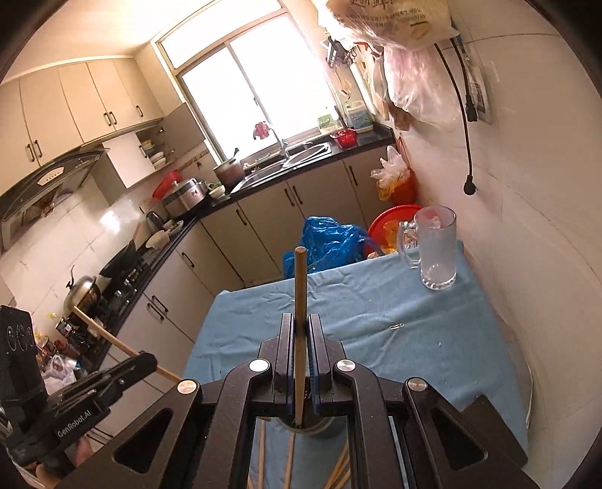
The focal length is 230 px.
1. If you stretched a string from the spot at pixel [454, 384] straight to the spot at pixel [252, 69], how long would it be?
Approx. 2.19 meters
2. If you stretched a string from the spot at pixel [222, 272] straight to the spot at pixel [338, 72], how long would it be?
Approx. 1.75 meters
3. If you stretched a string from the spot at pixel [349, 138] straight to the spot at pixel [205, 169], how long would it be?
Approx. 1.32 meters
4. Seen from the camera, which is farther off, the spot at pixel [349, 138] or the spot at pixel [454, 384]?
The spot at pixel [349, 138]
5. Identify whichever of the spot at pixel [205, 169] and the spot at pixel [338, 72] lies farther from the camera.
The spot at pixel [205, 169]
